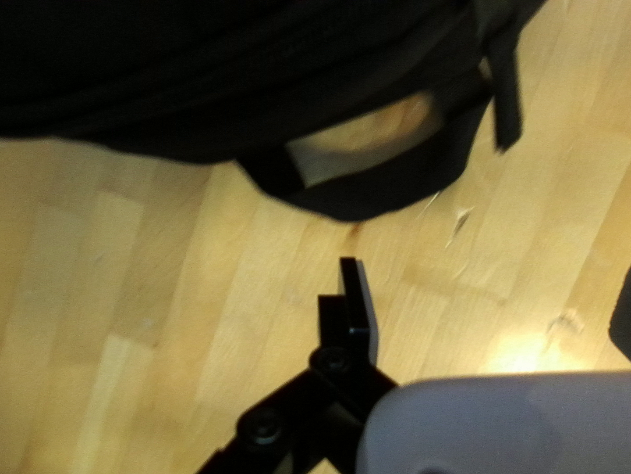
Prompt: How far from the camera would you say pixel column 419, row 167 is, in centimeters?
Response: Roughly 23.1 cm

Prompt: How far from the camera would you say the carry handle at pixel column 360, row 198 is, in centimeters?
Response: Roughly 23.4 cm

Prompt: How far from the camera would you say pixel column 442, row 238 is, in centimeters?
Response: Roughly 24.0 cm

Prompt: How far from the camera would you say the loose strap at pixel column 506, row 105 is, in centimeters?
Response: Roughly 22.6 cm

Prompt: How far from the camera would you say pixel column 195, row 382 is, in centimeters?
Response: Roughly 25.5 cm

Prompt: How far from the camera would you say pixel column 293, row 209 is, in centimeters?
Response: Roughly 24.1 cm

